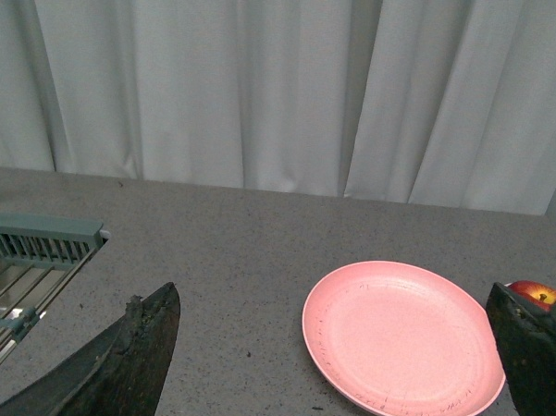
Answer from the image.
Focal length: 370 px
Q: how much distance between gripper fingers and the apple located at (541, 295)
No need to be exact.
A: Approx. 416 mm.
Q: How far sideways must you move the gripper to be aligned with the plate located at (398, 337)? No need to be exact.
A: 112 mm right.
Q: The plate located at (398, 337): still ahead of the fingertips after they advance 110 mm in the direction they face?
A: Yes.
Q: Which way, up or down in its own camera frame, should the end effector shift to point directly at the plate located at (398, 337)?
A: Down.
